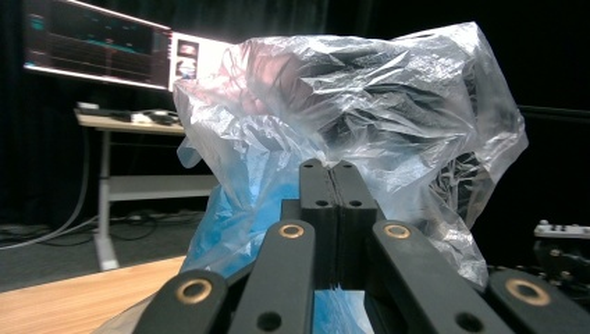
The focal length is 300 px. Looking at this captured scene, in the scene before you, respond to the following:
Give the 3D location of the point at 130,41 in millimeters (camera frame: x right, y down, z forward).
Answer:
(-881, -675, 1599)

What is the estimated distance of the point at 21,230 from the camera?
1681 millimetres

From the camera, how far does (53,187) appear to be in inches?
67.40

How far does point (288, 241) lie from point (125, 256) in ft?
6.067

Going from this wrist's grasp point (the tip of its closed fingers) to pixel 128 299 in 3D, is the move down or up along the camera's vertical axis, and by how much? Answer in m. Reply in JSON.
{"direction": "down", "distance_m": 0.185}

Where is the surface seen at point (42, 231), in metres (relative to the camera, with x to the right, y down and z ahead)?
(-1.434, 0.364, 1.699)

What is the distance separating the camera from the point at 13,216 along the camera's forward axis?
66.52 inches

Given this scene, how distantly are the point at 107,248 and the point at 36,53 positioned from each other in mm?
1006

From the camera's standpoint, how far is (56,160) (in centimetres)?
169.0

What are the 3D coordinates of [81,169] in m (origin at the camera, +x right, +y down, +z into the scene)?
(-1.241, 0.009, 1.739)

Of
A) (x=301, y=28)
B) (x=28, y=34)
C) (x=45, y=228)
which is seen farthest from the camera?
(x=301, y=28)

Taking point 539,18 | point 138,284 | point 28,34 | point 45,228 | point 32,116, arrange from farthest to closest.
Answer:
point 45,228 > point 32,116 > point 28,34 > point 539,18 > point 138,284

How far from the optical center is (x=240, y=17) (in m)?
1.995

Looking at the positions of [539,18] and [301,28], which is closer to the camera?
[539,18]

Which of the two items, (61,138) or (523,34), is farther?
(61,138)

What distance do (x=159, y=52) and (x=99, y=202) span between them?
956mm

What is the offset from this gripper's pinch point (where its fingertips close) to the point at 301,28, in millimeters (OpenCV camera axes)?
(36, -1079, 2209)

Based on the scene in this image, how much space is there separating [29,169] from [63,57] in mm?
677

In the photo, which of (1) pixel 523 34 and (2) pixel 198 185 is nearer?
(1) pixel 523 34

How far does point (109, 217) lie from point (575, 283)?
2.236 metres

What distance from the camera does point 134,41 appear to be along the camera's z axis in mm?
1610

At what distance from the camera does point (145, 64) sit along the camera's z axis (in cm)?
167.0

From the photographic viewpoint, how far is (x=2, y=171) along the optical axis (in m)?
1.618

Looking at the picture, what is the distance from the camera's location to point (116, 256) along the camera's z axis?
159.7 cm

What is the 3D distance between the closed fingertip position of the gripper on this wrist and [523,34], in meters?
1.315

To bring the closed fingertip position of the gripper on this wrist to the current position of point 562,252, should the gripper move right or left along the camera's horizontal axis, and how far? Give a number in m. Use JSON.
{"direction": "right", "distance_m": 0.255}
